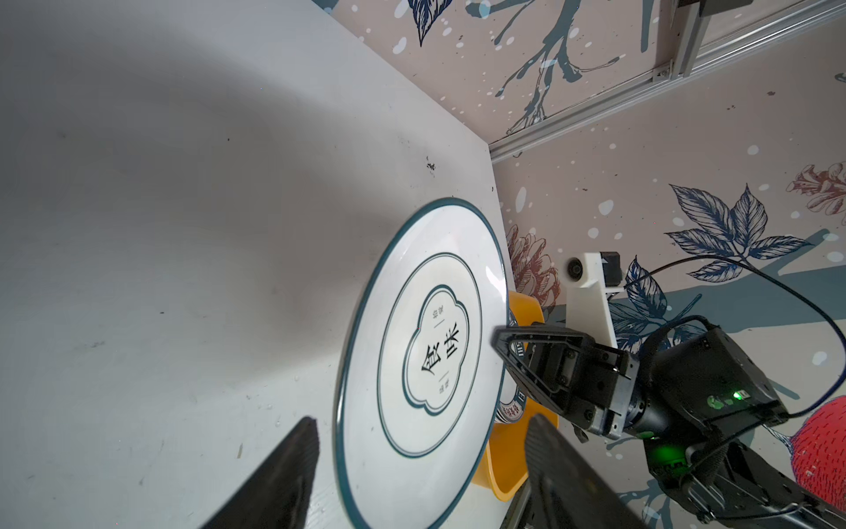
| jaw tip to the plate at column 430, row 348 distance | 8 cm |
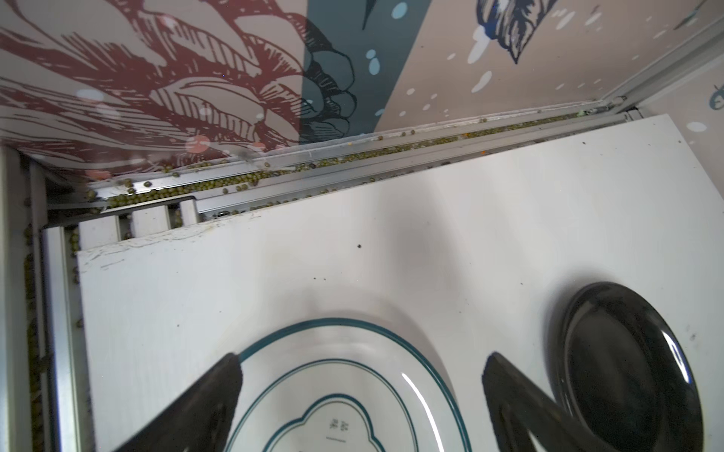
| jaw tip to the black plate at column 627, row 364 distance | 27 cm |
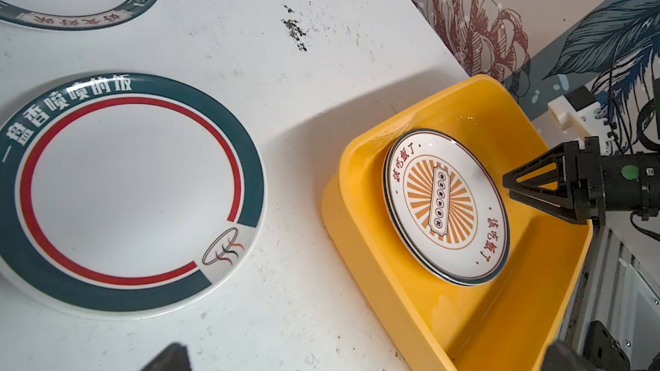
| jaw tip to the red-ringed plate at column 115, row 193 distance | 26 cm |
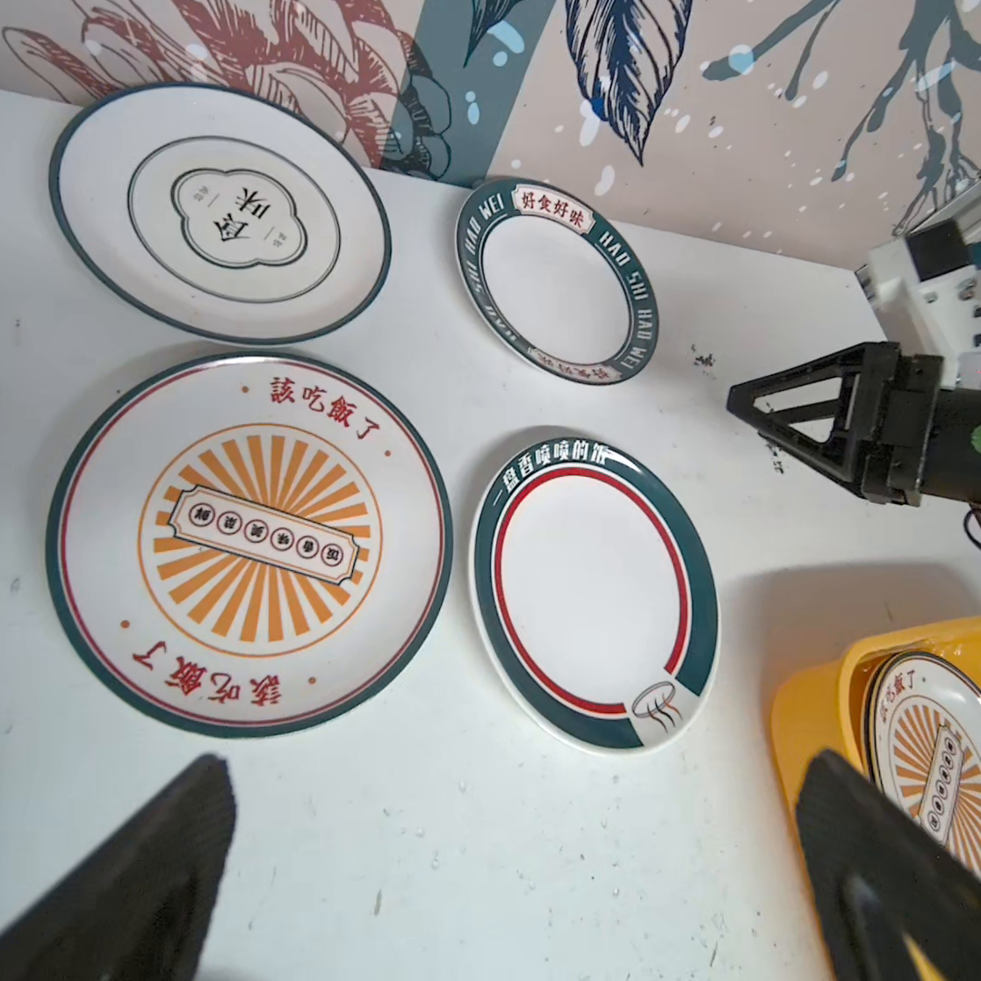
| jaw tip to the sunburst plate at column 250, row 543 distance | 23 cm |
